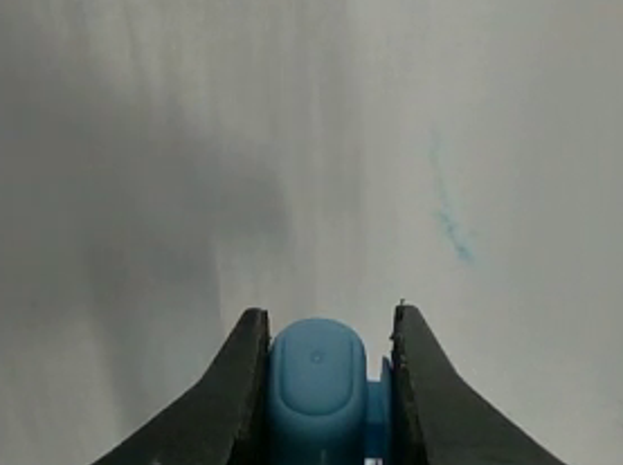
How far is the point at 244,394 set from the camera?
4.34 inches

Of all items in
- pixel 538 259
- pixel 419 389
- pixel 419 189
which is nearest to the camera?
pixel 419 389

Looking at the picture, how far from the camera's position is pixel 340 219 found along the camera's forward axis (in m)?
0.17

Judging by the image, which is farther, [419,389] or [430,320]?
[430,320]

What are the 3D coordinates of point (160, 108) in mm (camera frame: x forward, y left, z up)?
(146, 25, 20)

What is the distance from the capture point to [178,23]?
0.465 feet

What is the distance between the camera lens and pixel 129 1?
137 mm

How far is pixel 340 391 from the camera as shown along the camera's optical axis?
0.12 metres

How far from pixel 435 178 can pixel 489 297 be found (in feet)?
0.12

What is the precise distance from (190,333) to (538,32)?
0.09 metres

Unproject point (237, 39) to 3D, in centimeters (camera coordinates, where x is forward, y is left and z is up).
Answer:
(14.7, 1.2, 3.2)

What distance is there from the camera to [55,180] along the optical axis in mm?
142

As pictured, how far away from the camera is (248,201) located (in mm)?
161

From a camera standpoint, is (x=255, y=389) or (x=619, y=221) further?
(x=619, y=221)

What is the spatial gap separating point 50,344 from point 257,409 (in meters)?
0.06

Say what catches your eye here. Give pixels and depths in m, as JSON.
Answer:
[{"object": "blue cap", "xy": [322, 414], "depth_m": 0.113}]

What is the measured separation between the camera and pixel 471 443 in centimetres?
9.3
